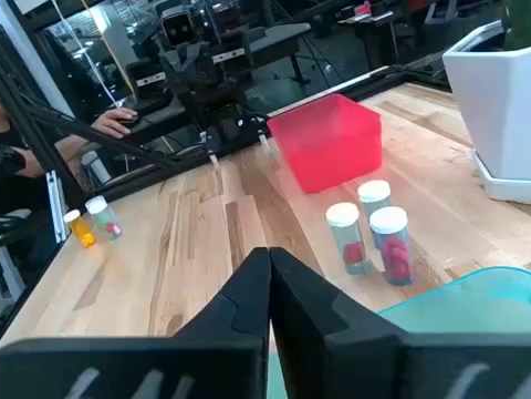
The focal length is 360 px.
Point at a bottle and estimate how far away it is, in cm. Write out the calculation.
Pixel: (74, 221)
Edges: (68, 212), (93, 244)
Size in the image = sqrt((93 - 68)**2 + (244 - 212)**2) = 41 px
Physical size ~ 6.7 cm
Depth = focal length * physical size / size in the image = 360 * 6.7 / 41 = 58.8 cm
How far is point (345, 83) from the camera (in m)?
0.820
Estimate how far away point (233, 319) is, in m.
0.063
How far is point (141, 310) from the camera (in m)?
0.390
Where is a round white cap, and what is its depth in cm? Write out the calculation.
Pixel: (343, 212)
Edges: (325, 215), (358, 215)
Size in the image = 358 - 325 = 33 px
Physical size ~ 2.7 cm
Depth = focal length * physical size / size in the image = 360 * 2.7 / 33 = 29.5 cm
